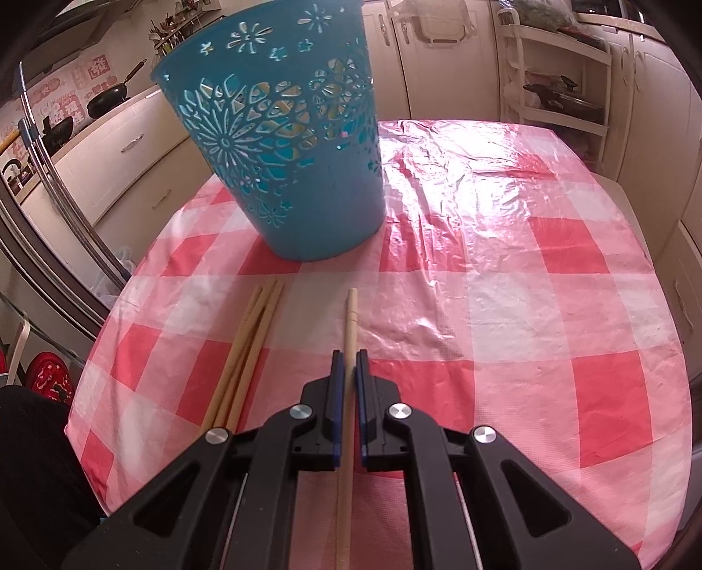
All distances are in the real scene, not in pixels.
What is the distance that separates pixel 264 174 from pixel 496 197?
0.172 metres

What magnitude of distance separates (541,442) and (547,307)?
0.243 feet

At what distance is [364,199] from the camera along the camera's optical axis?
0.164 meters

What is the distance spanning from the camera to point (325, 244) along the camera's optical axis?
0.566 feet

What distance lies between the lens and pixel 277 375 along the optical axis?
136 mm

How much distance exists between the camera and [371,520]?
8.2cm

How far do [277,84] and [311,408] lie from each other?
0.129 metres

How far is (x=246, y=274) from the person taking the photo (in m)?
0.194

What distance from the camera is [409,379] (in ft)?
0.394

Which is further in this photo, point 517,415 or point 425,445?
point 517,415

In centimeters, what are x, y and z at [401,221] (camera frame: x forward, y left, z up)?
(18.9, -3.7, 5.3)

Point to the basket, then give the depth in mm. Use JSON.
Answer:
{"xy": [281, 132], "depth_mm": 108}

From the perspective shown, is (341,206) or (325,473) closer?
(325,473)

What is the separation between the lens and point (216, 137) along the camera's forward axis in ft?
0.347

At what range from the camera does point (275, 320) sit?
160 mm

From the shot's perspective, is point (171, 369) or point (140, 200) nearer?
point (171, 369)

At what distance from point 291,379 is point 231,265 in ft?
0.390

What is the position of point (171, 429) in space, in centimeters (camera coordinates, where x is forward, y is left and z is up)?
(12.4, 11.1, -8.4)
